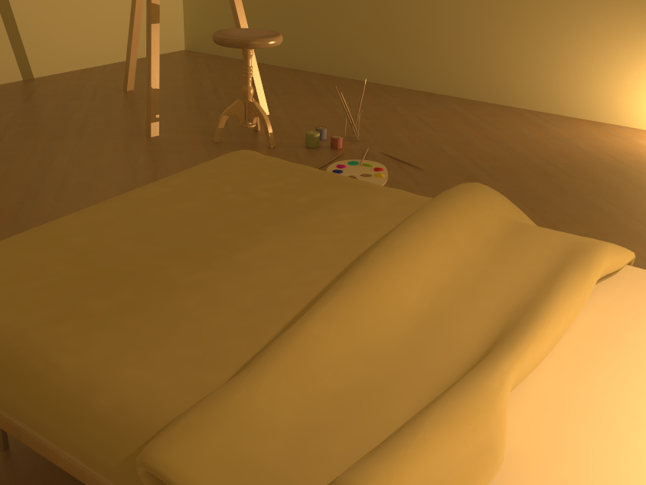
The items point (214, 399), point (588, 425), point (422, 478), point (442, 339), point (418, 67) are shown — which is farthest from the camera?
point (418, 67)

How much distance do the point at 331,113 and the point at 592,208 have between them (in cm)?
176

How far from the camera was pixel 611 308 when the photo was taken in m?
1.40

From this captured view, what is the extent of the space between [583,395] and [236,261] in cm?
71

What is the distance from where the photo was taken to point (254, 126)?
3.55m

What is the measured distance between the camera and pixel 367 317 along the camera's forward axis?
1.19 m

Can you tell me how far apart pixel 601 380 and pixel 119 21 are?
15.9 ft

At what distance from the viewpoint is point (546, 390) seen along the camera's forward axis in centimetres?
115

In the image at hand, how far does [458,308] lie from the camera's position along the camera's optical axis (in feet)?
4.29

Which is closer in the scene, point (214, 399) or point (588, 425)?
point (214, 399)

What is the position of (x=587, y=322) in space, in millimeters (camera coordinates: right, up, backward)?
(521, -158, -1350)

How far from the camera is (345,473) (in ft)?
2.59

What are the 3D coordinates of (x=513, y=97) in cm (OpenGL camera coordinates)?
(124, 94, -444)

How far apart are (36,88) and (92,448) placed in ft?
13.0

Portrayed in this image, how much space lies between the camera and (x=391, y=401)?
3.44ft

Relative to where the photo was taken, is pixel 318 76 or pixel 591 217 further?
pixel 318 76

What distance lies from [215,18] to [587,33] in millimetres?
2923

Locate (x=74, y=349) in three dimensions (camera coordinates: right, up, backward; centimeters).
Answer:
(-41, -18, -113)

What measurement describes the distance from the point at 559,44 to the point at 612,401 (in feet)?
11.5

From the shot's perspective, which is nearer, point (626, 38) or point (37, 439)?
point (37, 439)

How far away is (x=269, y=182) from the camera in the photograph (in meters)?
1.85

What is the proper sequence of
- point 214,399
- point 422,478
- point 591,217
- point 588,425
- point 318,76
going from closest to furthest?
point 422,478, point 214,399, point 588,425, point 591,217, point 318,76

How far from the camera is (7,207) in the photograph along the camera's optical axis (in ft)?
8.78
